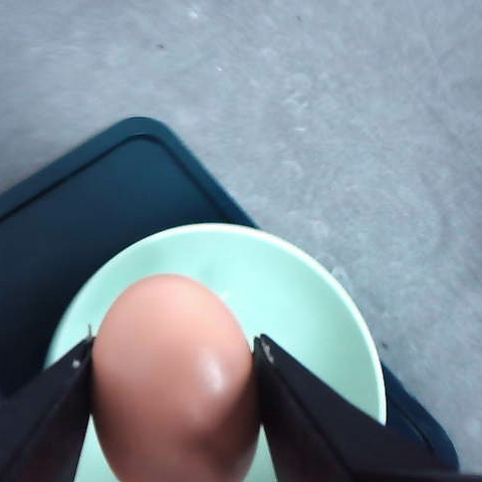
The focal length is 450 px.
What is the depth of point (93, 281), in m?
0.200
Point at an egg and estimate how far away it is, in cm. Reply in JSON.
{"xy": [177, 406], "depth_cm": 9.8}
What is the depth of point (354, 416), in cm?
8.5
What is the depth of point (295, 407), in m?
0.091
